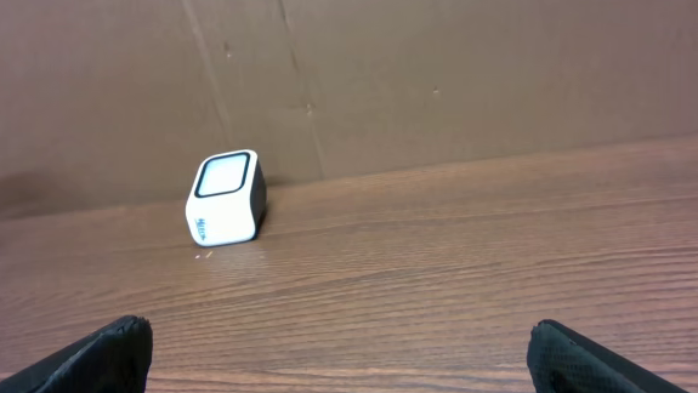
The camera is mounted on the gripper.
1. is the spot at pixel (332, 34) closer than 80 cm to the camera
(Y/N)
Y
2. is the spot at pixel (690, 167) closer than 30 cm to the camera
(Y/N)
N
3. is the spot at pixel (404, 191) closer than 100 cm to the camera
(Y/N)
Y
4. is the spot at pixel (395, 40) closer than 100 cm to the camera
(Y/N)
Y
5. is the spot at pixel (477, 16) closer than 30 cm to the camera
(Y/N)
N
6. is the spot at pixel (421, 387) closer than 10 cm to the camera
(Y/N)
N
